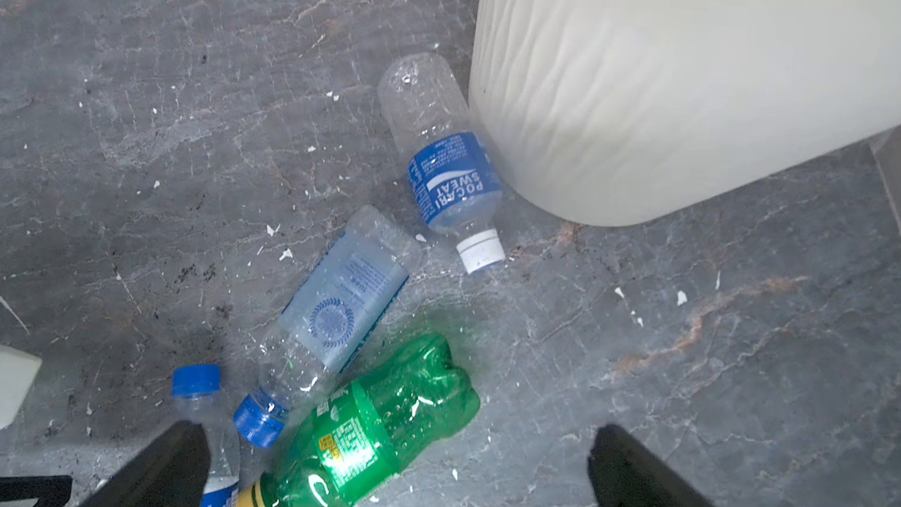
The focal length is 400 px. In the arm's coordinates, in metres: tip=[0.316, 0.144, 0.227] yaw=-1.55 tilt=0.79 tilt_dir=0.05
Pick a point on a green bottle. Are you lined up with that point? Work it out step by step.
Green bottle: pixel (383, 430)
Where the gripper would land, going straight down: (403, 390)
Offset right in the picture ≈ -0.012 m
Offset up in the picture ≈ -0.021 m
Picture right, in the arm's axes = (cos(yaw), sin(yaw)) = (cos(-1.55), sin(-1.55)) = (0.021, -1.000)
Picture up, in the arm's axes = (-sin(yaw), cos(yaw)) = (1.000, 0.021)
Move = offset right * picture right + offset up * picture up = -0.012 * (0.021, -1.000) + (-0.021) * (1.000, 0.021) = (-0.021, 0.012) m
Goal = tip + move = (0.316, 0.144) + (-0.021, 0.012) = (0.295, 0.156) m
Distance to move = sqrt((-0.021)^2 + 0.012^2) = 0.024 m
Lined up (within 0.02 m)? 0.024 >= 0.02, so no
